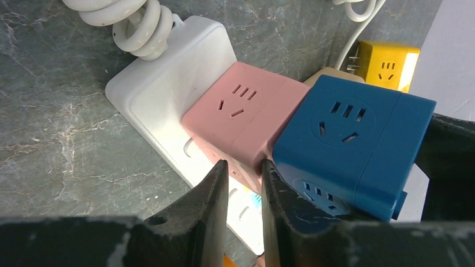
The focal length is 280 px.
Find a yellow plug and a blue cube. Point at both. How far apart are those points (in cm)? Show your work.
Yellow plug: pixel (387, 59), depth ≈ 34.4 cm
Blue cube: pixel (346, 148), depth ≈ 12.7 cm
Gap in the image plane ≈ 16.4 cm
Depth gap = 34.4 - 12.7 = 21.7 cm
Distance = sqrt(gap in the image plane^2 + depth gap^2) = sqrt(16.4^2 + 21.7^2) = 27.2 cm
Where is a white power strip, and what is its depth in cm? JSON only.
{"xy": [157, 87], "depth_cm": 15.0}
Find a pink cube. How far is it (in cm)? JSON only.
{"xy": [236, 119], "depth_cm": 15.7}
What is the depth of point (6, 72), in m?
0.124
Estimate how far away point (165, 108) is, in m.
0.159
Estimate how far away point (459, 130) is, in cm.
14.3
